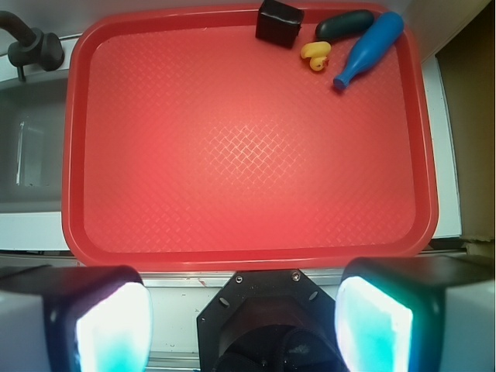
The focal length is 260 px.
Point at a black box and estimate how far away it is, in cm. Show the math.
Pixel: (278, 20)
Edges: (257, 16), (298, 30)
Size in the image = sqrt((298 - 257)**2 + (30 - 16)**2) = 43 px
Physical size ~ 4.9 cm
Depth = focal length * physical size / size in the image = 260 * 4.9 / 43 = 29.6 cm
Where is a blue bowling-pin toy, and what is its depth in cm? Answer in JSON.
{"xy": [371, 48], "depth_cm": 27.3}
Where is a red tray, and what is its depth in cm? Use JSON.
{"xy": [78, 116], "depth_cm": 29.8}
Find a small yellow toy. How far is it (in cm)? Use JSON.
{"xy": [315, 54], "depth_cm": 28.4}
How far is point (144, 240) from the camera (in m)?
0.289
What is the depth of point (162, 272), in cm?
28.1
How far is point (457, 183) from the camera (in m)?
0.295
